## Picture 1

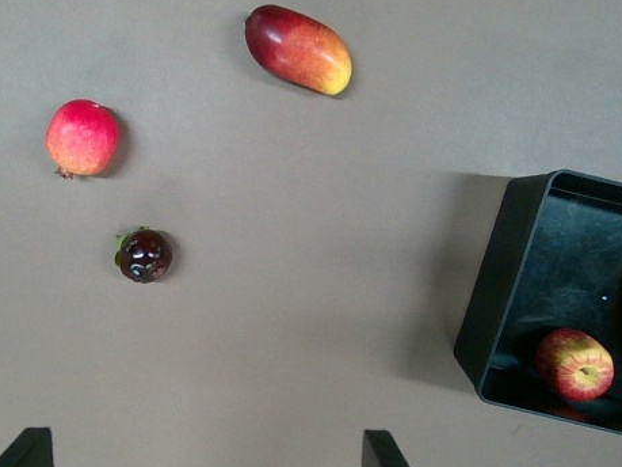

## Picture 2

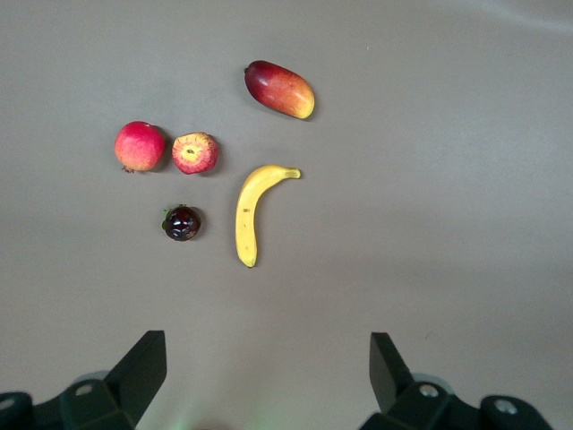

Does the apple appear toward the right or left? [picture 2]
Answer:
left
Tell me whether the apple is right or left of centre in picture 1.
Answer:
right
